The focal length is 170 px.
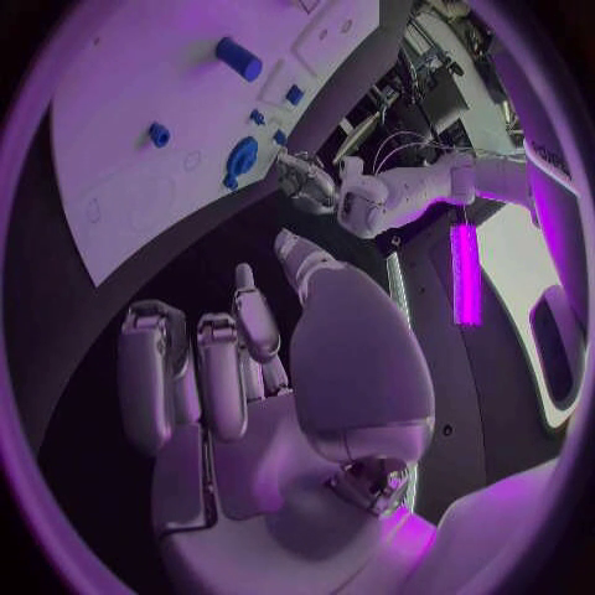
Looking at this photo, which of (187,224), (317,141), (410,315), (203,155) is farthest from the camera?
(410,315)

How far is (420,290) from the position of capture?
1.673m

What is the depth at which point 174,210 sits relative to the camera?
0.597 feet

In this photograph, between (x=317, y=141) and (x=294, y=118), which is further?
(x=317, y=141)

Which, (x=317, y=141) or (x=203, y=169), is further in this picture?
(x=317, y=141)

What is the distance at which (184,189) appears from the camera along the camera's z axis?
17.2 cm

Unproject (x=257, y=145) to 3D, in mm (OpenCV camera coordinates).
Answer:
(-59, -199, 227)

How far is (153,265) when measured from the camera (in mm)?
221

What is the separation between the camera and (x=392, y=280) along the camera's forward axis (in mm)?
2116

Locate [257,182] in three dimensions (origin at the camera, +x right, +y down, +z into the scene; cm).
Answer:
(-9.4, -23.9, 39.0)

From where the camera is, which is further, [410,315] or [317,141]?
[410,315]

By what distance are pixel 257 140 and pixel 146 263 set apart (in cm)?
24.3

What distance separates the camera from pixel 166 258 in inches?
9.93

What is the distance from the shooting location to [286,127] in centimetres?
26.7

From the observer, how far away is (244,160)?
8.66 inches

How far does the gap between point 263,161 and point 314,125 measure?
19.4 cm

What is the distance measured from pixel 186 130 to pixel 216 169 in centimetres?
9.4

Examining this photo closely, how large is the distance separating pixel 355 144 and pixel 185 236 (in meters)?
1.701

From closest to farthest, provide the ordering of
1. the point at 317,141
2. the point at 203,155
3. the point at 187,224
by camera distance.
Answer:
the point at 203,155
the point at 187,224
the point at 317,141

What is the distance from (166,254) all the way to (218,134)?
0.190 m

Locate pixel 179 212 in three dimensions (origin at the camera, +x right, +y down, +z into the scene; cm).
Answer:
(-16.4, -9.8, 19.5)

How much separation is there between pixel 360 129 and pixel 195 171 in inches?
61.43

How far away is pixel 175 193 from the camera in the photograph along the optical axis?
0.164 m
